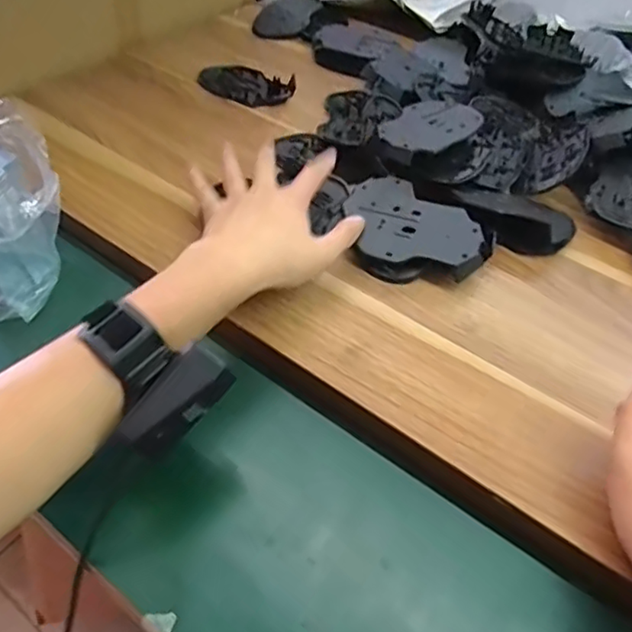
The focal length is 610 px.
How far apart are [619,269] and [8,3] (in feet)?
2.268

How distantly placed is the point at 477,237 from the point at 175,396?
11.22 inches

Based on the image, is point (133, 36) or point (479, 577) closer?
point (479, 577)

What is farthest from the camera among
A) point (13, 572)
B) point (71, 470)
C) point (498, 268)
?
point (13, 572)

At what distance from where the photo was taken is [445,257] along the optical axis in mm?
490

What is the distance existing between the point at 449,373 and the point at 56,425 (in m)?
0.262

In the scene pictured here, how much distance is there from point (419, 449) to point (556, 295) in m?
0.200

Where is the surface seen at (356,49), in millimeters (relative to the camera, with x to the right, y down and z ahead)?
(51, -334, 760)

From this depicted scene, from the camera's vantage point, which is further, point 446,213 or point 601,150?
point 601,150

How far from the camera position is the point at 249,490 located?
401 millimetres

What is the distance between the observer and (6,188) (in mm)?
445

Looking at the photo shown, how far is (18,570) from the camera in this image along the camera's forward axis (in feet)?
3.340

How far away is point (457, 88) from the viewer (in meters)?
0.707

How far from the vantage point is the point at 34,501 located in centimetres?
34.2

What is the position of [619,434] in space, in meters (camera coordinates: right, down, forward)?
(0.175, 0.069, 0.350)

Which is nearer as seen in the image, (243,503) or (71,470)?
(71,470)

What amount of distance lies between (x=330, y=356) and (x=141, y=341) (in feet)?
0.444

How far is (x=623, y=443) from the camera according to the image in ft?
1.134

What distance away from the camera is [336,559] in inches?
14.48

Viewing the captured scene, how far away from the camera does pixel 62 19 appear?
28.95 inches

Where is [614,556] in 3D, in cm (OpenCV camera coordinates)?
(16.7, 13.4, 33.9)

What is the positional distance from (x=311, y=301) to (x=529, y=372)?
170 millimetres

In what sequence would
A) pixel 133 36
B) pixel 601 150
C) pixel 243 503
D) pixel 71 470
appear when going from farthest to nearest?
pixel 133 36 → pixel 601 150 → pixel 243 503 → pixel 71 470
